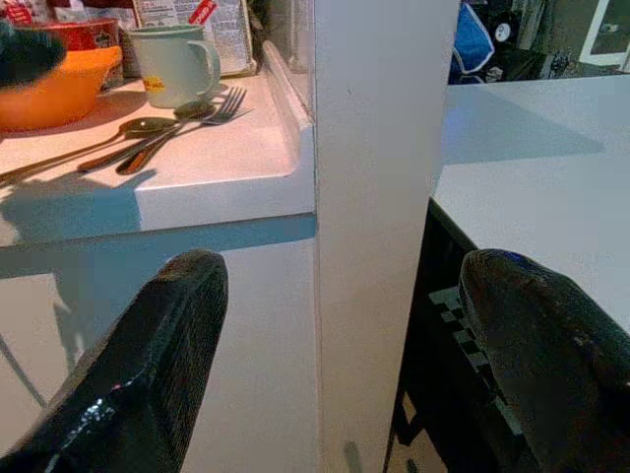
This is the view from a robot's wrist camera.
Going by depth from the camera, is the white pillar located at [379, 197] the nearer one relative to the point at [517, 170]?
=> Yes
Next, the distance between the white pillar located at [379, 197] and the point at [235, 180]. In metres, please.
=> Roughly 0.114 metres in a straight line.
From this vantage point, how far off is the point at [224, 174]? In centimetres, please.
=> Roughly 29.4 centimetres from the viewpoint.
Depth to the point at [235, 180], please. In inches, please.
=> 11.3 inches, roughly.
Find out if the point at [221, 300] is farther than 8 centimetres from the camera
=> Yes
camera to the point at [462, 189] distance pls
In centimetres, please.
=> 43.8 centimetres, roughly.
